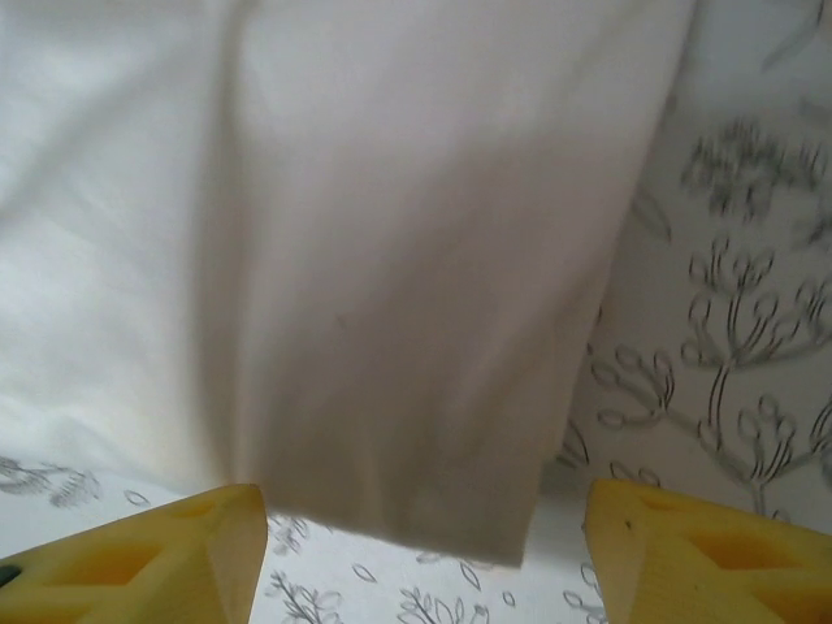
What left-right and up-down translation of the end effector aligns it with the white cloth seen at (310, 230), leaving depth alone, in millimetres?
25 mm to the left, 41 mm up.

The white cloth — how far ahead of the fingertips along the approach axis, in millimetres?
About 39 mm.

